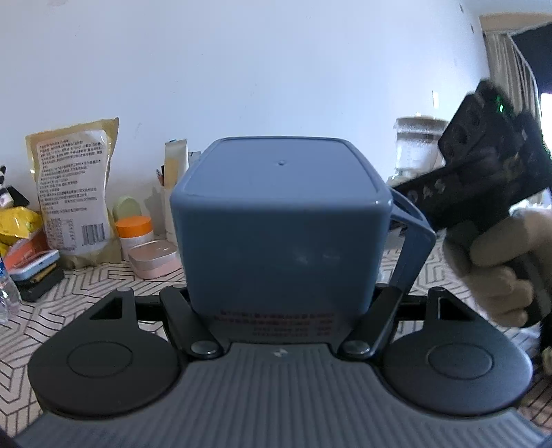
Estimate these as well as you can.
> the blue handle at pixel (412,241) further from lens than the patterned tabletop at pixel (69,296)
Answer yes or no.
No.
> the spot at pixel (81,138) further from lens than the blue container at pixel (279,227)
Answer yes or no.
Yes.
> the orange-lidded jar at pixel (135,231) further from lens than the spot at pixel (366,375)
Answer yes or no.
Yes.
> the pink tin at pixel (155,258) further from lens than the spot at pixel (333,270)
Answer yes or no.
Yes.
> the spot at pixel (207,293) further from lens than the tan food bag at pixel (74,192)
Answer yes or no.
No.
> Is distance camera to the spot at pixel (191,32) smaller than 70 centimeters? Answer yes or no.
Yes.
